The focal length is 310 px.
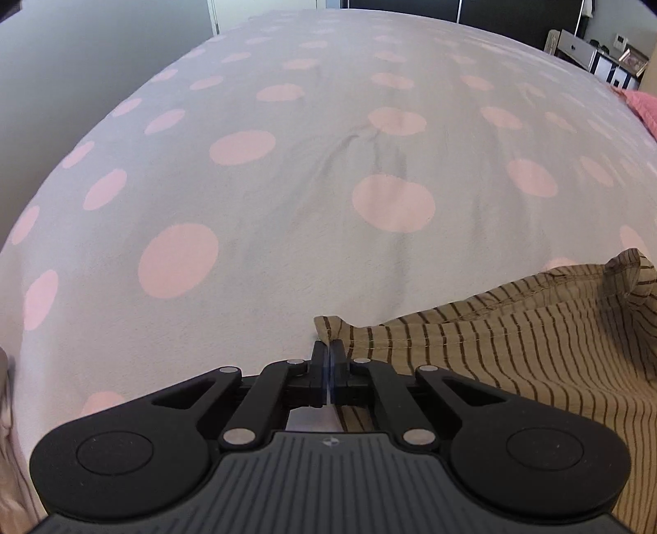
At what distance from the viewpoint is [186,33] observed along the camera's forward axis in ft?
4.473

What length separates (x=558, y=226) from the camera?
0.747 feet

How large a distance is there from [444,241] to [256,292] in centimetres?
13.8

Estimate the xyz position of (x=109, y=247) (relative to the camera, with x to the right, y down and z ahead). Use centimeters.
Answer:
(-19.4, -2.4, 21.5)

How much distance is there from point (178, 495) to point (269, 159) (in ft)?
0.902

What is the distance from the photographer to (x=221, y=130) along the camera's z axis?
0.304 metres

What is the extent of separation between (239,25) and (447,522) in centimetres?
114.3

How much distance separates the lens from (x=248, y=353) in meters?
0.170

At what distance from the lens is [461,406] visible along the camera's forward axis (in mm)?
69

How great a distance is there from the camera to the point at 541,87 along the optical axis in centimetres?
45.8

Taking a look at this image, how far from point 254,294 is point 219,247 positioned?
0.050 meters

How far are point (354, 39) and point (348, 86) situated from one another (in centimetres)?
31.4

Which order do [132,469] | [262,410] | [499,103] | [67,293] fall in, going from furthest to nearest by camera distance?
1. [499,103]
2. [67,293]
3. [262,410]
4. [132,469]

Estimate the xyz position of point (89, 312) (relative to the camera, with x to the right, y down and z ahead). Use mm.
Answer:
(-188, 29, 182)

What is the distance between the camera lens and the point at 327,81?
0.377 m

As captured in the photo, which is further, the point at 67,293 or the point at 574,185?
the point at 574,185

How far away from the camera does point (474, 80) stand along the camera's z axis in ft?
1.367

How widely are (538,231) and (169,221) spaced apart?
31.6 cm

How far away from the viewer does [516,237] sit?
0.219m

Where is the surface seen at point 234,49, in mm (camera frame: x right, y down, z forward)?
(-214, -494, 517)

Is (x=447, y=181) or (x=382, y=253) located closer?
(x=382, y=253)

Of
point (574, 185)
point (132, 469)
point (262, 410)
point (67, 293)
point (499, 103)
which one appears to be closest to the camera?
point (132, 469)

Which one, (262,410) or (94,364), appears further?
(94,364)
